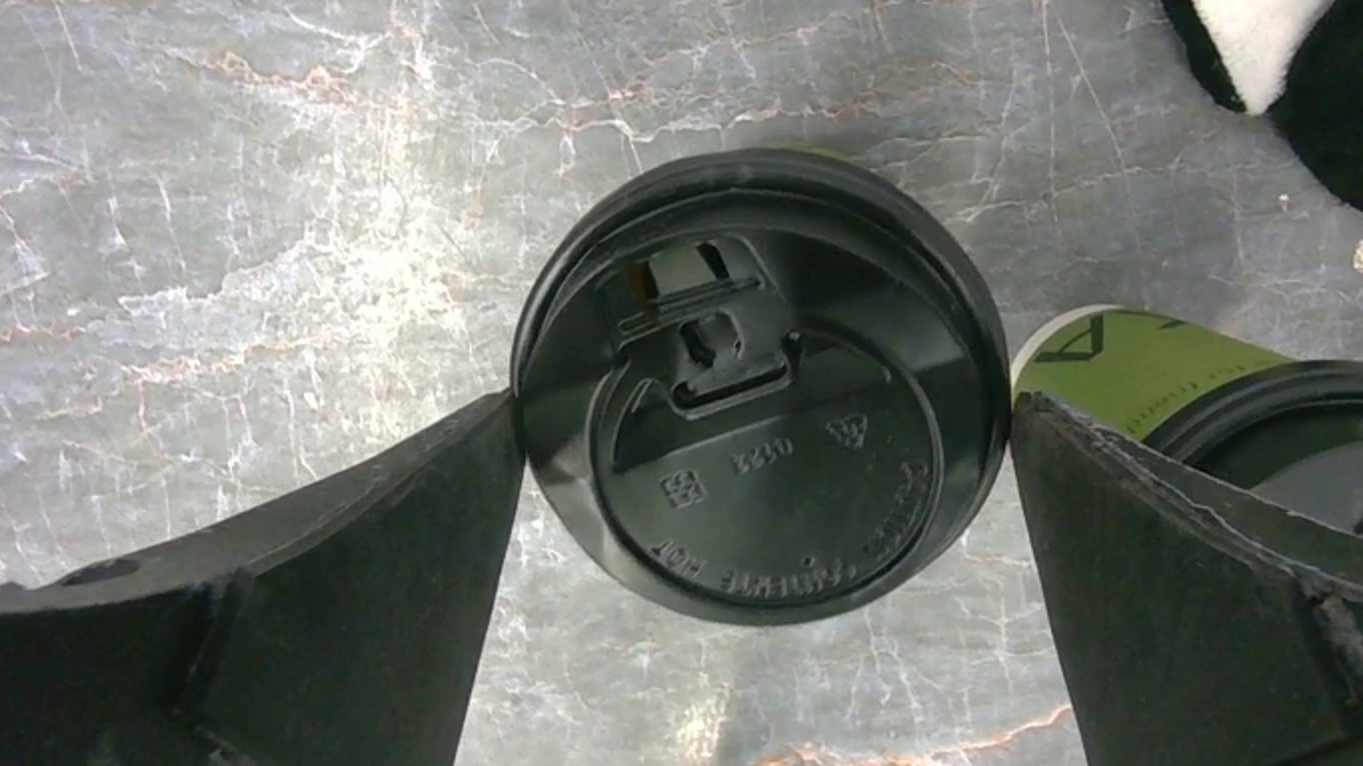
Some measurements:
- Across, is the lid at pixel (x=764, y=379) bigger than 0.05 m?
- yes
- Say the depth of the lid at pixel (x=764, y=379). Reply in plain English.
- The lid at pixel (x=764, y=379) is at a depth of 0.135 m.
